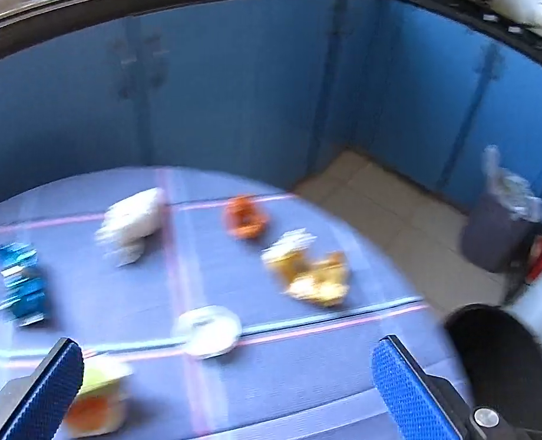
### what is distance of the white wad to the camera
approx. 12.3 in

### How far is the spot at (350, 159) from me, looking through this camera?
approx. 62.4 in

### Where in the image do you see a white lid, and how far from the camera (in inches)?
(209, 331), 10.7 in

### I want to know how far the spot at (276, 35) is from the camera.
approx. 31.2 in

